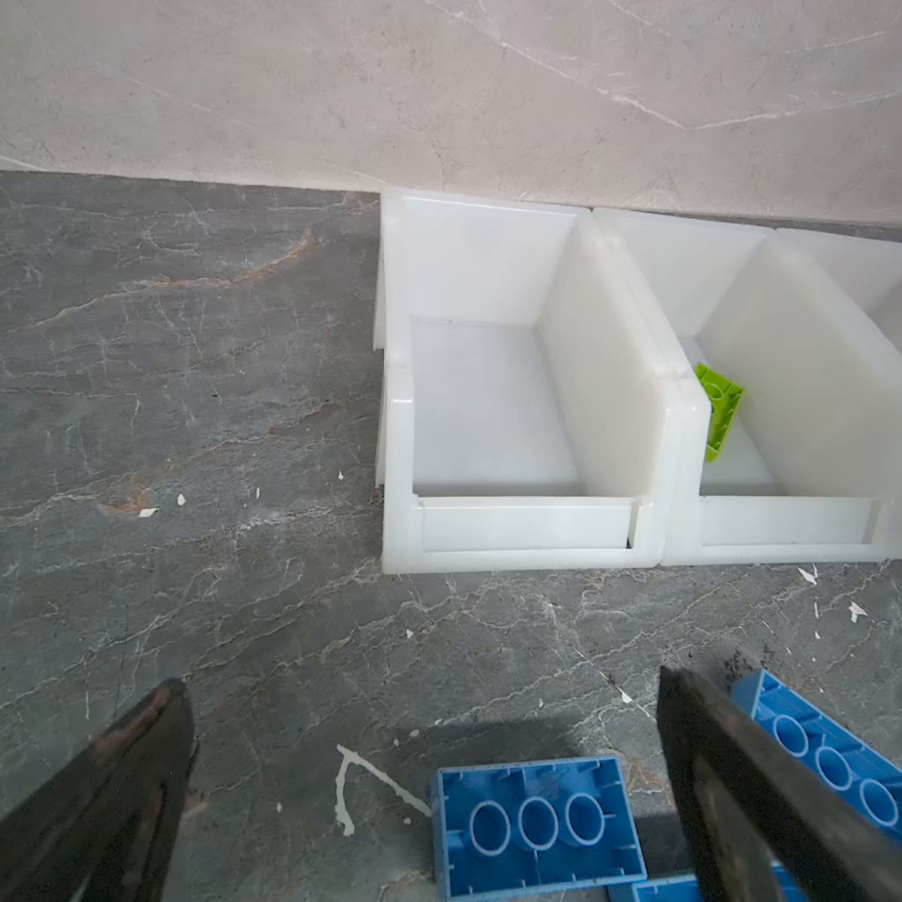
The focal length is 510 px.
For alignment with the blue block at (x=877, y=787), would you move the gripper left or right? I'm going with right.
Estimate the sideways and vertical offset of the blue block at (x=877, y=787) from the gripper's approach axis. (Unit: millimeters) Move the gripper 164 mm to the right and 106 mm down.
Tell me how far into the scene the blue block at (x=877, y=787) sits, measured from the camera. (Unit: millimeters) Around 186 mm.
